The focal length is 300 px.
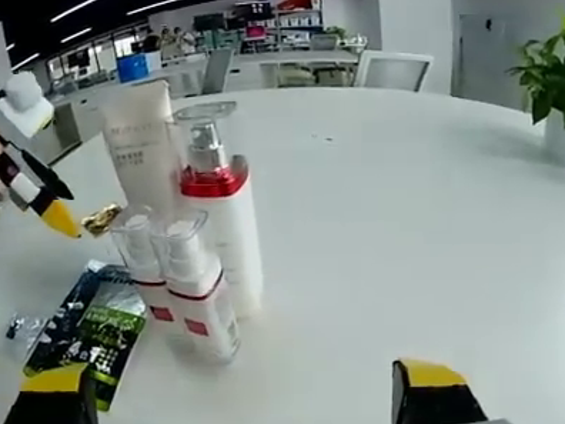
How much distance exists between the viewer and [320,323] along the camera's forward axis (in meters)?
0.226

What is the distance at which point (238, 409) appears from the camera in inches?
6.58

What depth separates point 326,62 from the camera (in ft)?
7.192

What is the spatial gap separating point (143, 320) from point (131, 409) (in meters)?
0.083

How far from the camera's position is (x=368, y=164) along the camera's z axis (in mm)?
459

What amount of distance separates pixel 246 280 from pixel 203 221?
0.081 meters

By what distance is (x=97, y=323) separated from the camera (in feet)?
0.726

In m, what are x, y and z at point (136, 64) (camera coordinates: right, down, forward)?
(-1.291, -1.391, 2.296)

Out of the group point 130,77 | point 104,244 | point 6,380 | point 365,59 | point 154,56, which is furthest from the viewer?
point 154,56

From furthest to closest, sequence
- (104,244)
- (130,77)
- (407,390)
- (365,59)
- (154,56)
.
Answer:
(154,56)
(130,77)
(365,59)
(104,244)
(407,390)

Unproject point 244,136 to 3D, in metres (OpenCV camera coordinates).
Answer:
(-0.076, -0.158, 0.608)

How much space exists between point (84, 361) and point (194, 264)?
157 mm

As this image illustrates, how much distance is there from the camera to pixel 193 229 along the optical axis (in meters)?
0.142

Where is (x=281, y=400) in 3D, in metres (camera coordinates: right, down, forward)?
(0.003, 0.125, 0.172)

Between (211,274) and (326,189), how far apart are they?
0.889 feet

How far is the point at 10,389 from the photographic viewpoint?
150 mm

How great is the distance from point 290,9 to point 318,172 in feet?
18.639

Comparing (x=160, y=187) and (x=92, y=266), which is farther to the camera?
(x=92, y=266)

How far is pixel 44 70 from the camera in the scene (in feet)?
12.808

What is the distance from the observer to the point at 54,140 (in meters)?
2.797

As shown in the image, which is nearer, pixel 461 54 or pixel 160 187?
pixel 160 187

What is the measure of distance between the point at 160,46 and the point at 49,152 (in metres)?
2.994

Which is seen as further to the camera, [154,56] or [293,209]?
[154,56]
